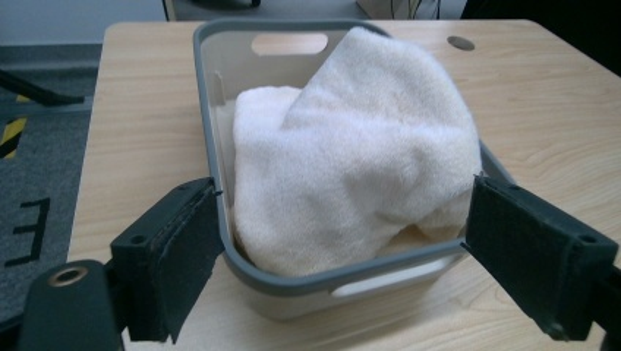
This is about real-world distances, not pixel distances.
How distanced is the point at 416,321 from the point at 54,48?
161.1 centimetres

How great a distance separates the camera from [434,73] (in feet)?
0.68

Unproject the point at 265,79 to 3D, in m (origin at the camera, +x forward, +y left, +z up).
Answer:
(0.361, 0.051, 0.109)

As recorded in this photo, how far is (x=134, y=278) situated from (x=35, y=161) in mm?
1236

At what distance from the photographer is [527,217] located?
7.5 cm

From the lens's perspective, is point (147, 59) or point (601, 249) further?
point (147, 59)

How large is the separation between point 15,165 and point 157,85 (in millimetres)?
941

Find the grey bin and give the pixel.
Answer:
[213, 146]

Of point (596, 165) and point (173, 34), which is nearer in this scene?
point (596, 165)

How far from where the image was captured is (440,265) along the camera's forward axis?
0.21 m

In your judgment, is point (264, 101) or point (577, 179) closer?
point (264, 101)

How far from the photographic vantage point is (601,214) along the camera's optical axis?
33.2 centimetres

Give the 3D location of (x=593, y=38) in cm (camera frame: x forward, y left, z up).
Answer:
(112.9, -101.1, 49.0)

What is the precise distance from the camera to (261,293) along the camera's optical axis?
15.9 centimetres

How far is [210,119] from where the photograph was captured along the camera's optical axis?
211 mm

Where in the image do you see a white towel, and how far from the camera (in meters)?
[352,160], 0.183 meters

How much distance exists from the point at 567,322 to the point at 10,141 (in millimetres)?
1398

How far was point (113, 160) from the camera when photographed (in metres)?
0.29

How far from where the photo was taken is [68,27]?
1.23 m
